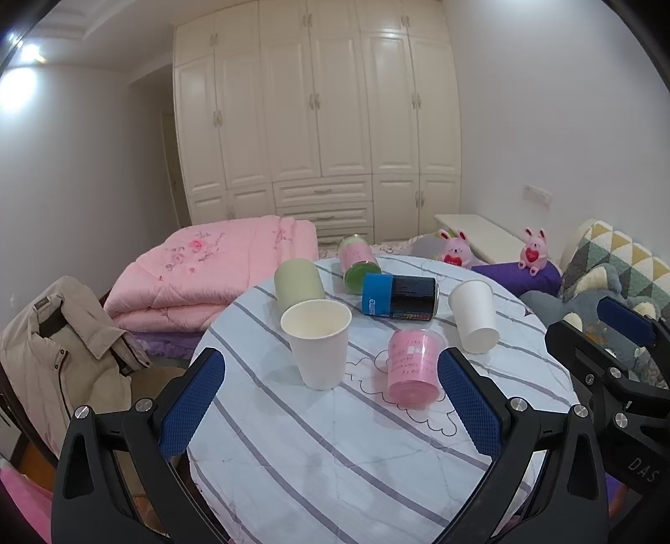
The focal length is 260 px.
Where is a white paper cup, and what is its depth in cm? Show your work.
Pixel: (315, 325)
Opposite edges: (308, 386), (318, 299)
Apparent span = √((318 − 308)² + (386 − 299)²) = 88 px
Real span ≈ 10.0 cm
Depth = focal length × real span ÷ apparent span = 260 × 10.0 ÷ 88 = 29.5 cm
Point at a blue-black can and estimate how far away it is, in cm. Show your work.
Pixel: (396, 297)
Opposite edges: (399, 318), (402, 276)
Apparent span = √((402 − 399)² + (318 − 276)²) = 42 px
Real span ≈ 6.2 cm
Depth = focal length × real span ÷ apparent span = 260 × 6.2 ÷ 42 = 38.4 cm
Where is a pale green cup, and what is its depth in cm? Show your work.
Pixel: (296, 276)
Opposite edges: (275, 290), (319, 276)
Apparent span = √((319 − 275)² + (290 − 276)²) = 46 px
Real span ≈ 7.0 cm
Depth = focal length × real span ÷ apparent span = 260 × 7.0 ÷ 46 = 39.6 cm
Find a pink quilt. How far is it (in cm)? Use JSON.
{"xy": [178, 286], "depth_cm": 83.3}
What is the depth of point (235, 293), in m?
0.853
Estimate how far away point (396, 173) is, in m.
1.896
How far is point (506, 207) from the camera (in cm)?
134.9
